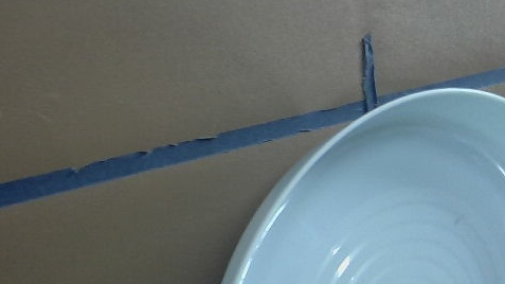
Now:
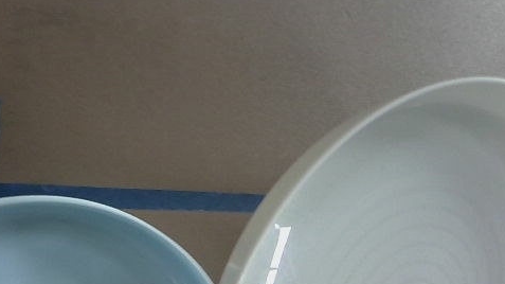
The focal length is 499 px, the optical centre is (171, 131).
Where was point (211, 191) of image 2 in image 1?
[500, 72]
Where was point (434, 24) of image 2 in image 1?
out of view
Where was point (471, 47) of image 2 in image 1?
out of view
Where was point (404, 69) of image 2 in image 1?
out of view
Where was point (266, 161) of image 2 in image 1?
out of view
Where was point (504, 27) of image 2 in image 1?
out of view
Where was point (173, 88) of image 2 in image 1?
out of view
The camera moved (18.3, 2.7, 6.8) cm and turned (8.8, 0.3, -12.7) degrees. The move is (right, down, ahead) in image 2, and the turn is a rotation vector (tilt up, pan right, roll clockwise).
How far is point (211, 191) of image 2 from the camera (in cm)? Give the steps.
In image 1: (500, 72)
Lens distortion: small
Corrected for the turn = (500, 72) rotated by (-8.8, -0.3, 12.7) degrees = (494, 222)
Disparity in x = 494 − 211 = 283 px
Pixels from centre = 494 − 171 = 323 px
Depth = (focal length × move right − pixels from centre × move ahead) ÷ disparity = (499 × 18.3 − 323 × 6.8) ÷ 283 = (9131.7 − 2196.4) ÷ 283 = 6935.3 ÷ 283 = 24.5 cm
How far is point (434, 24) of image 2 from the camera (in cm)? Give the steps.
In image 1: out of view, so can't triangulate
Estimated depth ≈ 29.7 cm
